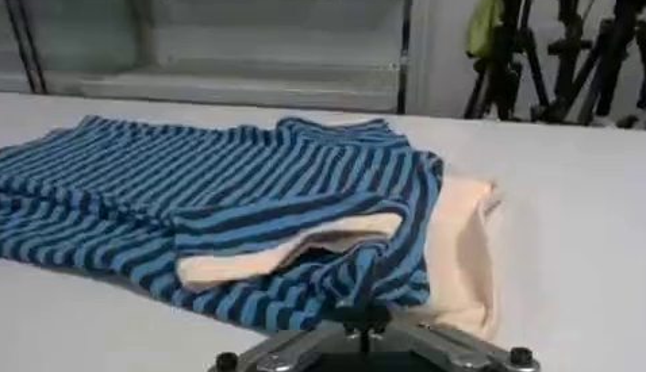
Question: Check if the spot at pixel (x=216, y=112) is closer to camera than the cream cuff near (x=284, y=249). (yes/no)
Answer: no

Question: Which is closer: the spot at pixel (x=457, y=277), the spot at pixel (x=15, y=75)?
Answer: the spot at pixel (x=457, y=277)

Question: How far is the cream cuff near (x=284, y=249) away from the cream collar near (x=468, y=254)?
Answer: 127 millimeters

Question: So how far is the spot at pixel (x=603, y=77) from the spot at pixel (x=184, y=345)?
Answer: 1202 millimeters

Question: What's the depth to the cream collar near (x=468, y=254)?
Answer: 300 millimeters

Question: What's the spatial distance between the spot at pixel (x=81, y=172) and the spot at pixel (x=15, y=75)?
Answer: 1168 millimeters

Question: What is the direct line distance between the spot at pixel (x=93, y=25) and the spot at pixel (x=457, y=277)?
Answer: 1437 millimeters

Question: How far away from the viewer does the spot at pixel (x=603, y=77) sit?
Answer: 1089 millimeters

